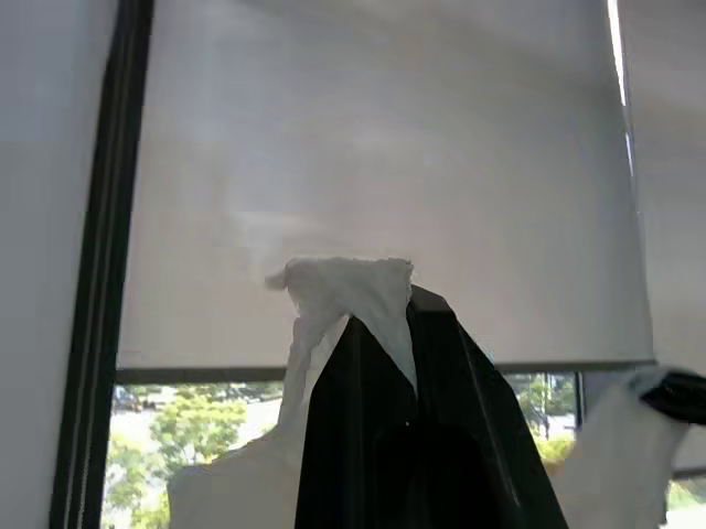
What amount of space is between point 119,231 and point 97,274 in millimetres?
59

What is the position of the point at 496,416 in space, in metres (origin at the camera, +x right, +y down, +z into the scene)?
(0.021, 0.021, 0.062)

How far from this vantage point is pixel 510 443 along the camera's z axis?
0.060 metres

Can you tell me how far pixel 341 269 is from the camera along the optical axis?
0.327ft

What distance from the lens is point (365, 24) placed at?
2.590 ft

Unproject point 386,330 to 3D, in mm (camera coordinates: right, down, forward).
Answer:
(6, 11, 76)

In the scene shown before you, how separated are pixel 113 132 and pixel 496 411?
0.610 meters

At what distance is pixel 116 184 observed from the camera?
21.25 inches

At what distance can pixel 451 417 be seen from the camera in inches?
2.41

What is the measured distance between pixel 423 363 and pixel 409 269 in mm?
26

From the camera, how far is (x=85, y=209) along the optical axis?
1.702 feet

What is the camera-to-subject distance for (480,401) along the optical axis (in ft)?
0.207

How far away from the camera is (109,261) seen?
52.5 cm

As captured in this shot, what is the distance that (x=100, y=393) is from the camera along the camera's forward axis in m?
0.509

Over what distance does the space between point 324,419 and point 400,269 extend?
0.035 meters

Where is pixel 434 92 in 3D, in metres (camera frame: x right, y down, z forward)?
(0.149, -0.324, 0.805)

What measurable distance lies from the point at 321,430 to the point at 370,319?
2.2 centimetres
